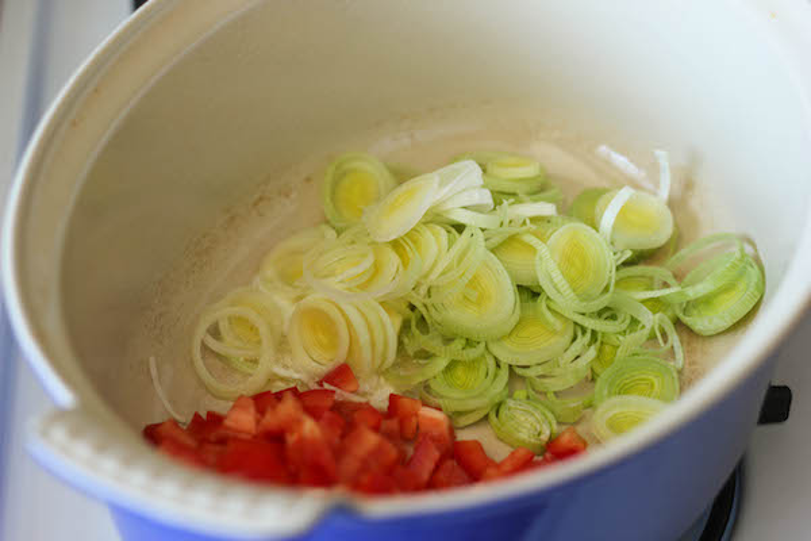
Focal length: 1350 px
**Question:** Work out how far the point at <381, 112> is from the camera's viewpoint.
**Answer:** I'd say 0.500 m.

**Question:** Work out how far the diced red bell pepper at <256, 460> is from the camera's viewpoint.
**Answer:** I'd say 0.364 m.

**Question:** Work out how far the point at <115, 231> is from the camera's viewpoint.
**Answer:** I'd say 0.421 m.

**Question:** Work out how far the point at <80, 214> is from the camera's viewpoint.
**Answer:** I'd say 0.397 m.

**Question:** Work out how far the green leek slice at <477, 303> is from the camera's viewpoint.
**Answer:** I'd say 0.437 m.

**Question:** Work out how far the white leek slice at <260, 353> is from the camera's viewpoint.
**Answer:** I'd say 0.438 m.

